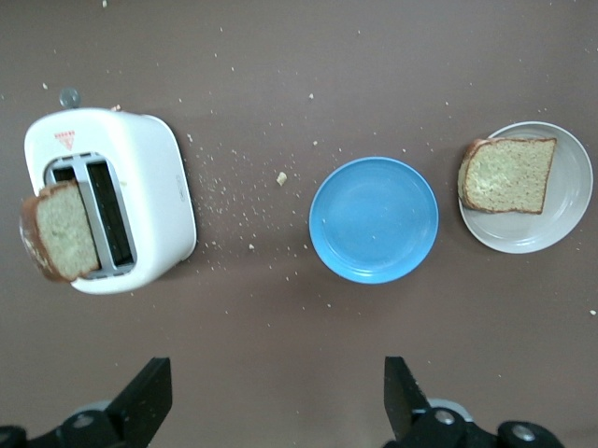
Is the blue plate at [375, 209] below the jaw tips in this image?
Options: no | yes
no

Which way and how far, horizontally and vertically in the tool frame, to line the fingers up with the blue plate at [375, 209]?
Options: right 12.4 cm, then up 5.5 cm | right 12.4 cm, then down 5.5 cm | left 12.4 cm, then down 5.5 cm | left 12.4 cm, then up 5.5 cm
right 12.4 cm, then up 5.5 cm

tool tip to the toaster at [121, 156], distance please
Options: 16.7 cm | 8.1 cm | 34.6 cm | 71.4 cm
34.6 cm

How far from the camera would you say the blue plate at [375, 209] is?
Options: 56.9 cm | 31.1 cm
56.9 cm

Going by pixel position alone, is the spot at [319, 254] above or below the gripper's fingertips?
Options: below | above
above

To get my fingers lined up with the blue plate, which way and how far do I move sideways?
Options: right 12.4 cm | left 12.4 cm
right 12.4 cm

